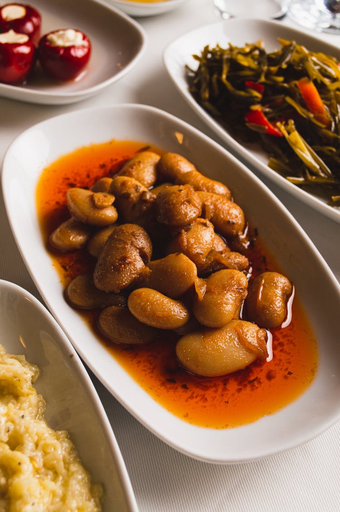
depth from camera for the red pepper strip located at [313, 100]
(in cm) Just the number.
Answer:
37.7
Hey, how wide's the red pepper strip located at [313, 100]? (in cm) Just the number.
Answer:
0.8
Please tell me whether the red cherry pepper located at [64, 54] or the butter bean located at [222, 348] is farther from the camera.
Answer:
red cherry pepper
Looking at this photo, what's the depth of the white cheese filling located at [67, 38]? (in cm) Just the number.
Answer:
39.7
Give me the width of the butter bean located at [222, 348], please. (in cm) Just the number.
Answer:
1.7
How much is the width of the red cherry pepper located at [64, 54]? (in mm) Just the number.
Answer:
28
